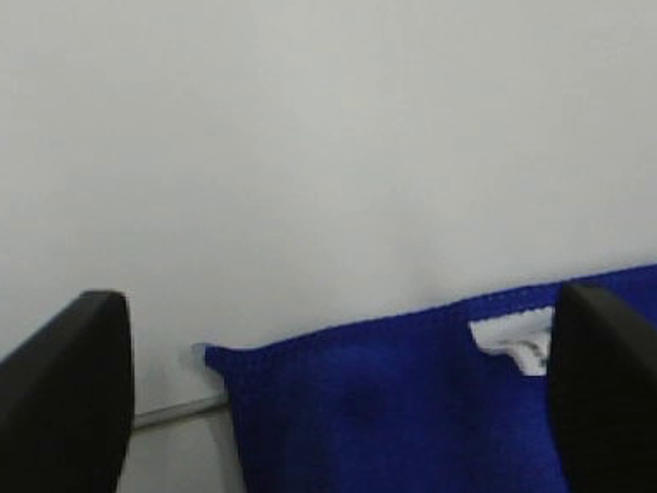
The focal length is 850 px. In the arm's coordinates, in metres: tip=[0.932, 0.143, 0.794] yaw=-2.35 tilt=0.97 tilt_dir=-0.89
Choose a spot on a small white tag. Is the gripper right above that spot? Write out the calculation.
Small white tag: pixel (513, 342)
Spot straight below the gripper: (274, 471)
Offset right in the picture: about 0.056 m
Offset up in the picture: about 0.031 m
Picture right, in the arm's axes = (cos(yaw), sin(yaw)) = (cos(-2.35), sin(-2.35)) = (-0.703, -0.711)
Picture up, in the arm's axes = (-sin(yaw), cos(yaw)) = (0.711, -0.703)
Move = offset right * picture right + offset up * picture up = 0.056 * (-0.703, -0.711) + 0.031 * (0.711, -0.703) = (-0.017, -0.062) m
New position = tip + move = (0.932, 0.143) + (-0.017, -0.062) = (0.915, 0.081) m
Length of the move = sqrt((-0.017)^2 + (-0.062)^2) = 0.064 m
Lined up (within 0.02 m)? 0.064 >= 0.02, so no
